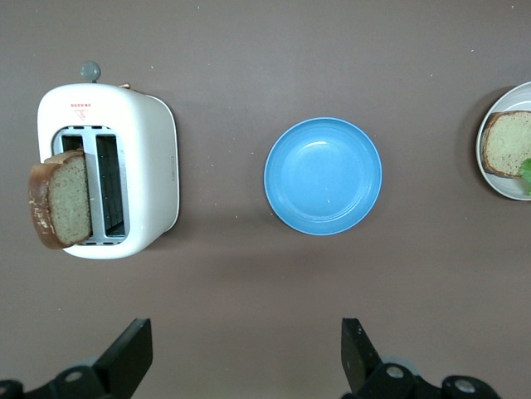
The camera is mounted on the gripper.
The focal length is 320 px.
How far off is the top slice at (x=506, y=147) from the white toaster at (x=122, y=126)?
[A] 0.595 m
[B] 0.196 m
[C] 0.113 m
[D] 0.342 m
[A] 0.595 m

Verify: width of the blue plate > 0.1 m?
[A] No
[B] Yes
[B] Yes

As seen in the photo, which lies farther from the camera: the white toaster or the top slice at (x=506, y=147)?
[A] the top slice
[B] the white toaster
[A] the top slice

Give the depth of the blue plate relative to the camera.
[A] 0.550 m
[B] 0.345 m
[A] 0.550 m

